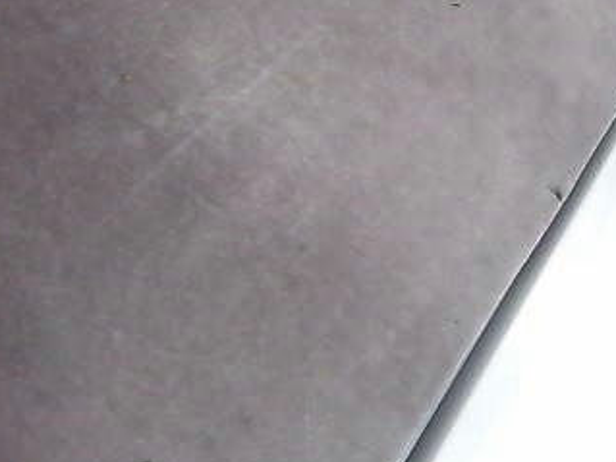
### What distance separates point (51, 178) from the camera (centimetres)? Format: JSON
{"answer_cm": 31.1}

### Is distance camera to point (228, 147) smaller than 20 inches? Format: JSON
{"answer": true}

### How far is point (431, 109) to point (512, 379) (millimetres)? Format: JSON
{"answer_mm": 131}

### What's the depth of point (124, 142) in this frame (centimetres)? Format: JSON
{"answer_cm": 32.8}

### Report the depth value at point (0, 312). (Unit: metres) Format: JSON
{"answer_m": 0.288}

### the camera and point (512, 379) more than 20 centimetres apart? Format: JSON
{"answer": true}

